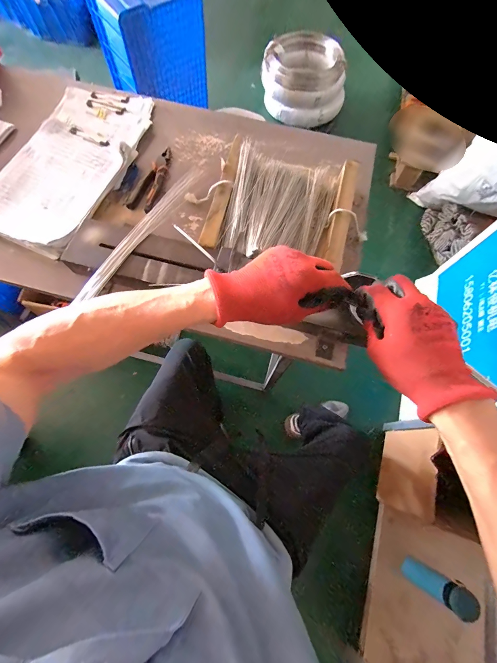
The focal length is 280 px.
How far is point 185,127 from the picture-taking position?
2.240 ft

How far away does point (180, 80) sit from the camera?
1227 mm

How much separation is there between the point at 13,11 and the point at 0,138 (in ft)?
5.88

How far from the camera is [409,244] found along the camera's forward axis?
4.830 ft

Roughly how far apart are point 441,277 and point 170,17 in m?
1.43

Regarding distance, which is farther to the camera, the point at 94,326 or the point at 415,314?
the point at 94,326

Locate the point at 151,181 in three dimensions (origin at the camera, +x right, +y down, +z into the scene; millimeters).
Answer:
(-212, -330, 618)

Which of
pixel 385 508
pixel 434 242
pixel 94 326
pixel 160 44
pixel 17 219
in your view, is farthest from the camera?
pixel 434 242

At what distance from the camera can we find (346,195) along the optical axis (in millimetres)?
558

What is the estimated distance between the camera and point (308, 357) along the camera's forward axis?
52.1 cm

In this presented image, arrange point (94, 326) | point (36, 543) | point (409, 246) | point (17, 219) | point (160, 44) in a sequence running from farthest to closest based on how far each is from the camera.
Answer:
1. point (409, 246)
2. point (160, 44)
3. point (17, 219)
4. point (94, 326)
5. point (36, 543)

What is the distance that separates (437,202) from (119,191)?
139.1cm

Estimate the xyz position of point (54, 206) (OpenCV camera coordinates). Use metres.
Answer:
(-0.389, -0.250, 0.565)

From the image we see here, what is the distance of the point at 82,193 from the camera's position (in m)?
0.57

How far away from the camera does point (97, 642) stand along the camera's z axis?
0.15 meters

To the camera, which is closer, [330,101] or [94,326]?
[94,326]

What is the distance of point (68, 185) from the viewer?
57.0 cm

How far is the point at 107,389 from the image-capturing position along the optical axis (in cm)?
96.7

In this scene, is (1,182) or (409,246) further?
(409,246)

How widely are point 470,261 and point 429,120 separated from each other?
2.657 ft

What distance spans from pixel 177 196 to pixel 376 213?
1398 millimetres

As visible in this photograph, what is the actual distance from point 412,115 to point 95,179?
1565mm

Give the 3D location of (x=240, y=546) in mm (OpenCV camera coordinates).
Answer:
(-9, 242, 317)
